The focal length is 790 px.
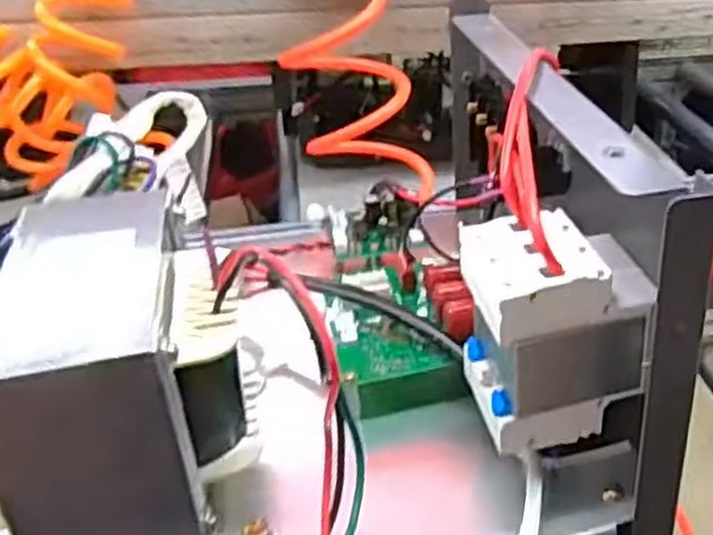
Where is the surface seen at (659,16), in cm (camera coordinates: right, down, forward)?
(28.2, -23.6, 68.8)

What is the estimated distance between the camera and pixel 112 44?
2.149ft

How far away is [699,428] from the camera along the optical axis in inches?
28.12

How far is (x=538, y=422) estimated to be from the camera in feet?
0.988

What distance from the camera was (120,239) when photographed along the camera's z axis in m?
0.320

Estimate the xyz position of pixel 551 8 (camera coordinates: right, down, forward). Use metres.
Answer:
(0.174, -0.232, 0.680)

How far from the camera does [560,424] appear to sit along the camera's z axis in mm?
303

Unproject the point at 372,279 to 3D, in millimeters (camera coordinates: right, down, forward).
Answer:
(11, 6, 410)

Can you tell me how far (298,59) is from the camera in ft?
1.765

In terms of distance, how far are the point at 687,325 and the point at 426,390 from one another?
0.480 ft

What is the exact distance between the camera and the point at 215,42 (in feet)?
2.224

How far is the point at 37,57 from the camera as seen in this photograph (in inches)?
24.72

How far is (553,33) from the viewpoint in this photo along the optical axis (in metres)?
0.688
